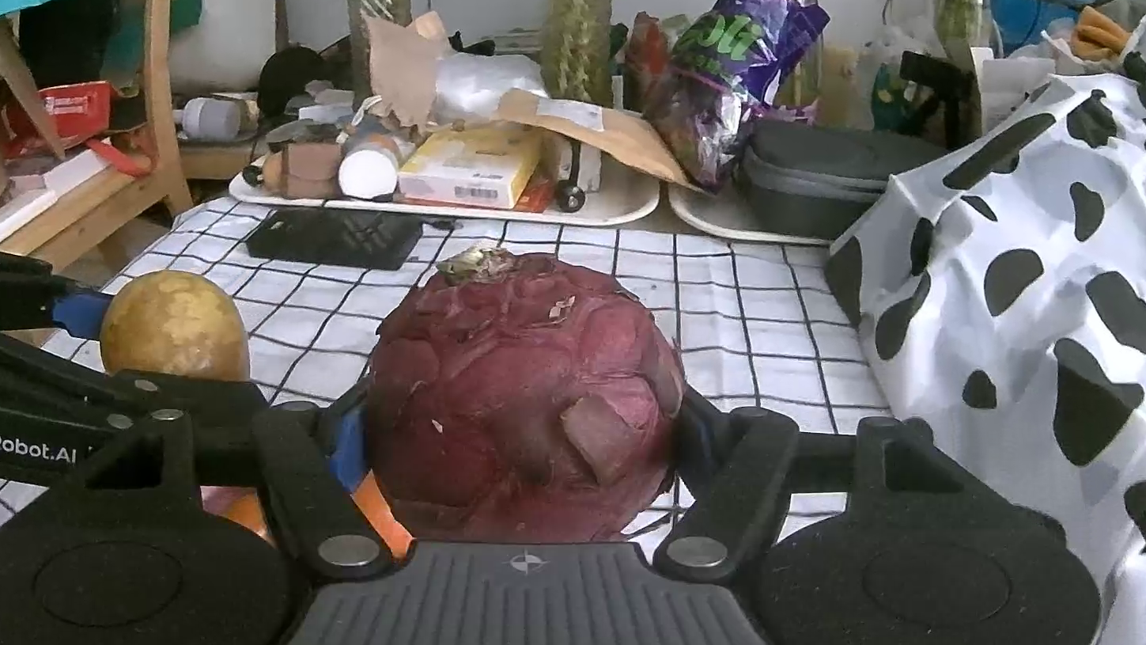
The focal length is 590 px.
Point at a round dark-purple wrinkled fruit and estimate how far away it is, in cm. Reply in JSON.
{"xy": [525, 388], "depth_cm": 10.0}
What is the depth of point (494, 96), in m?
0.58
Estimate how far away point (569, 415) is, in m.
0.10
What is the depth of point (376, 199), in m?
0.52
